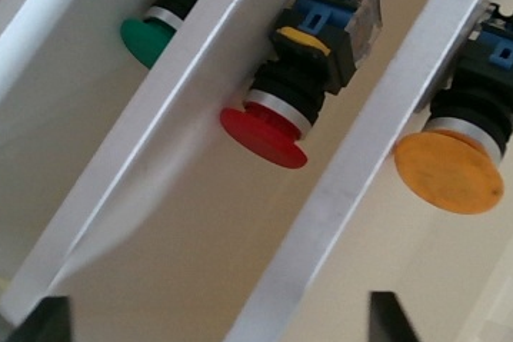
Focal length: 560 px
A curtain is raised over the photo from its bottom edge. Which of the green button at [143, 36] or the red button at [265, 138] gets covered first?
the red button
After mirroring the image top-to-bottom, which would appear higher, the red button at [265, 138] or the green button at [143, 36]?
the red button
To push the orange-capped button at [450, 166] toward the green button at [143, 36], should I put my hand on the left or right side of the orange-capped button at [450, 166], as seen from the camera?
right
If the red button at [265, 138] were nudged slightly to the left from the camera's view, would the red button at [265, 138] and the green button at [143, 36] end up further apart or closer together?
closer together
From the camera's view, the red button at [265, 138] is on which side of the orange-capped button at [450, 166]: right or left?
left
